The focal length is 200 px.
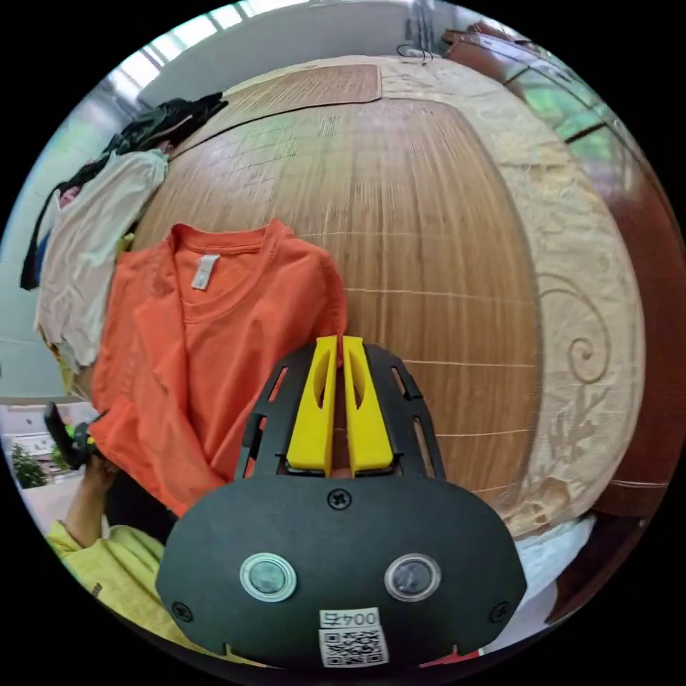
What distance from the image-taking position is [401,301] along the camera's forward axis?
7.69 inches

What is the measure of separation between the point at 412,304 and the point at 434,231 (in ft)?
0.319

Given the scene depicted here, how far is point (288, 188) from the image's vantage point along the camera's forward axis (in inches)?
9.02

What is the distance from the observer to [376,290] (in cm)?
20.0

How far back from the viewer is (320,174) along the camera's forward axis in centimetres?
22.5

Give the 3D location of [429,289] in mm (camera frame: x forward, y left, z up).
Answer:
(193, -88, 61)

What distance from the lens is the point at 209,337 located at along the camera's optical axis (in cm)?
21.0

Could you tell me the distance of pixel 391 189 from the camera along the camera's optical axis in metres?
0.209

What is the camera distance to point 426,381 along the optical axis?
185mm

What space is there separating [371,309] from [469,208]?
0.197m

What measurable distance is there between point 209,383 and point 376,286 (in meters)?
0.220

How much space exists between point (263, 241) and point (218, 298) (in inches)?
3.49

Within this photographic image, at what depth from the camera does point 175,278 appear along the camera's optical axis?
0.227m

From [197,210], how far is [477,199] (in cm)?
45.5

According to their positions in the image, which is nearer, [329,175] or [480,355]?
[480,355]

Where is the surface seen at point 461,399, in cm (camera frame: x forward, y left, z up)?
(17.7, -11.7, -5.1)

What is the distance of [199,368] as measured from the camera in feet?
0.683

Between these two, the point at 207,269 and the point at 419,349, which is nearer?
the point at 419,349

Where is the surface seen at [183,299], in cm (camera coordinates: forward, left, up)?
(22.4, 22.9, 6.8)

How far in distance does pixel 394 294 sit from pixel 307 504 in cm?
19.1
